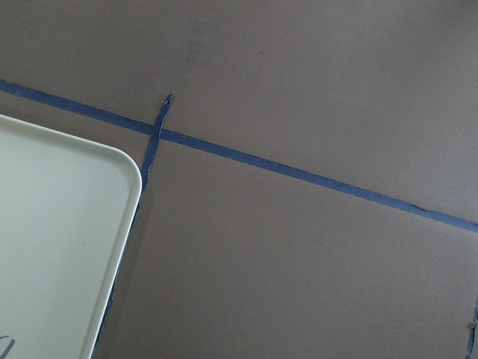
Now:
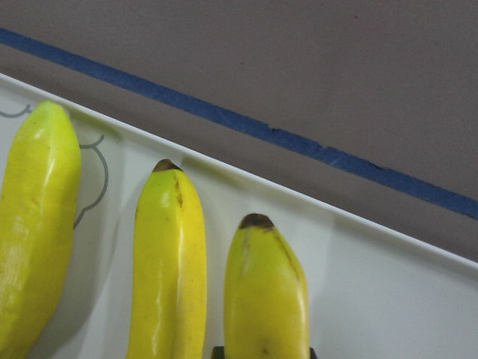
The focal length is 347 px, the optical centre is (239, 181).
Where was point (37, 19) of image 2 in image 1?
out of view
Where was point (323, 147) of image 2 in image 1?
[10, 83]
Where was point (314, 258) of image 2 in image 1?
[6, 153]
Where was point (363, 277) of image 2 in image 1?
[39, 161]
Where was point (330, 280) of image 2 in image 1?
[17, 165]
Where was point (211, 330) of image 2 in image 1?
out of view
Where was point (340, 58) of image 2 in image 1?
[15, 26]
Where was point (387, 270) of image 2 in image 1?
[53, 155]
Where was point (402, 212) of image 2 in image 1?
[62, 121]
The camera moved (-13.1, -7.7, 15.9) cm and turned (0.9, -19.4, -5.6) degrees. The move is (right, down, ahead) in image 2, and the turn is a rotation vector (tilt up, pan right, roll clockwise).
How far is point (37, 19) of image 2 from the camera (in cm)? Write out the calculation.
Match in image 1: out of view, so can't triangulate
Depth by eye ≈ 22.6 cm
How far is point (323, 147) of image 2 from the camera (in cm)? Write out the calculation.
Match in image 1: (10, 83)
Lens distortion: small
With the camera's turn undone = (10, 83) rotated by (-0.9, 19.4, 5.6) degrees = (161, 88)
Shift in x = 161 - 323 = -162 px
Pixels from centre = 161 - 239 = -78 px
Depth = (focal length × move right - pixels from centre × move ahead) / shift = (347 × (-13.1) - (-78) × 15.9) / (-162) = (-4545.7 - (-1240.2)) / (-162) = -3305.5 / (-162) = 20.4 cm
